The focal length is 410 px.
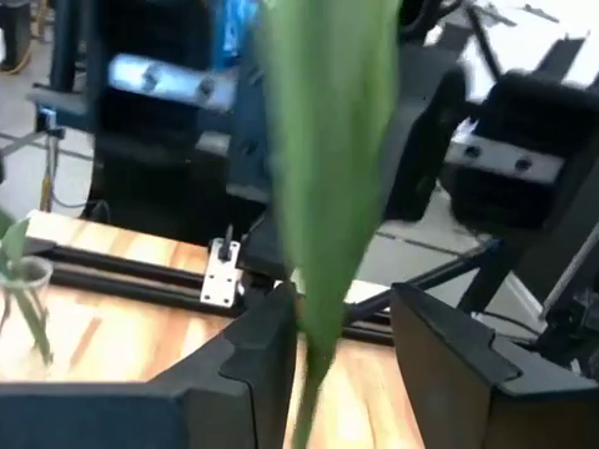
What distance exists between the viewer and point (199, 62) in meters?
0.149

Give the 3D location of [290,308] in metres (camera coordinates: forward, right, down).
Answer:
(0.089, -0.002, 0.019)

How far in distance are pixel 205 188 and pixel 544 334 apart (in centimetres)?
78.8

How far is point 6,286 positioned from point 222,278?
0.334 m

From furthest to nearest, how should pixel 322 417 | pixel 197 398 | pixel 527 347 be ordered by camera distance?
pixel 527 347, pixel 322 417, pixel 197 398

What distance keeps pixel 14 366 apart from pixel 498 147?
0.554 m

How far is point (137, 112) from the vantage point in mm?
156

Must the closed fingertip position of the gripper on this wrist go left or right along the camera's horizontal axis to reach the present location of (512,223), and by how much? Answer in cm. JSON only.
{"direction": "right", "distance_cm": 7.3}

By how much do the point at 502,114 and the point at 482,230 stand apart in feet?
0.150

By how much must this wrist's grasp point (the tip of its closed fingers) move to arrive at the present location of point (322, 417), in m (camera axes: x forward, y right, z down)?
(0.430, 0.019, 0.239)

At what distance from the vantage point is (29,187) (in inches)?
87.27

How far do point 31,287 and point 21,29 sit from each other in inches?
164.30

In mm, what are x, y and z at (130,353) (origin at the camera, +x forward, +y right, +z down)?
(536, -223, 171)

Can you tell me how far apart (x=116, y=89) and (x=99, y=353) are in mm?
468

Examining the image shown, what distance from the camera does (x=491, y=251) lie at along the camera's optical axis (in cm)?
61.7

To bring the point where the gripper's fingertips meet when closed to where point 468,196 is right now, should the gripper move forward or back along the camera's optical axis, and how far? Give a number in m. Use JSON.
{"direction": "forward", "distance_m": 0.056}

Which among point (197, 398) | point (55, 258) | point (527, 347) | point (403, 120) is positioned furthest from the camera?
point (527, 347)

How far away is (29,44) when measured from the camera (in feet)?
12.558

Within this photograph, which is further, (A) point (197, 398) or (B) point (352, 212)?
(B) point (352, 212)

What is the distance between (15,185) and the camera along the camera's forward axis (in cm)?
218.9

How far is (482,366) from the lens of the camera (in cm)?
6.2

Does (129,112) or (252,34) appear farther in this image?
(129,112)

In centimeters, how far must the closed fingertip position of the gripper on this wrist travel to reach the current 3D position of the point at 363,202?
3.3

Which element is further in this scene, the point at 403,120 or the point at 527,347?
the point at 527,347

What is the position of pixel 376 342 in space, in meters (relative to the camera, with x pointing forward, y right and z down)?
(0.698, 0.134, 0.205)

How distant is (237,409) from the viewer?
0.164ft

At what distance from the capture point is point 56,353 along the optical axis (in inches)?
19.81
